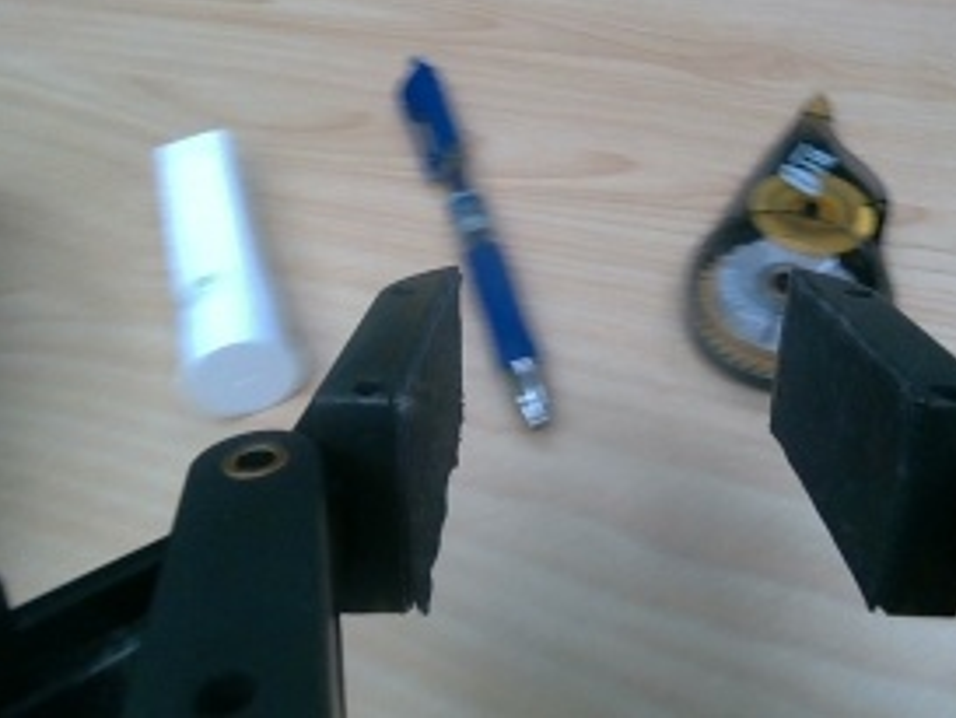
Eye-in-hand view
In this image, the depth of the blue pen is roughly 20.4 centimetres.
The real width of the white tube is roughly 2.2 centimetres.
The correction tape dispenser has a depth from the camera of 18.9 centimetres.
The white tube seen at (222, 274) and the blue pen seen at (478, 236) sit about 6.5 centimetres from each other.
